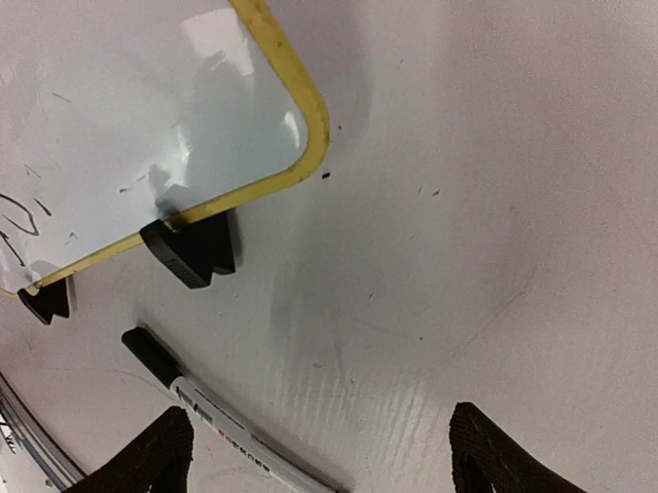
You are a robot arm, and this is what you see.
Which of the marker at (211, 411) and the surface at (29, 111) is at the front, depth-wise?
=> surface at (29, 111)
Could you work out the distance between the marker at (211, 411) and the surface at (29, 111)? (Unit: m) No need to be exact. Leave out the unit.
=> 0.15
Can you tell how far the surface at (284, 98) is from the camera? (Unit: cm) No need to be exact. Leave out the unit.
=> 8
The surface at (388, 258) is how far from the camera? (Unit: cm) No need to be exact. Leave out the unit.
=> 12
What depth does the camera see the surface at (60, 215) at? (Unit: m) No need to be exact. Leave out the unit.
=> 0.12
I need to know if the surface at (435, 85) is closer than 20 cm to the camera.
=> Yes.
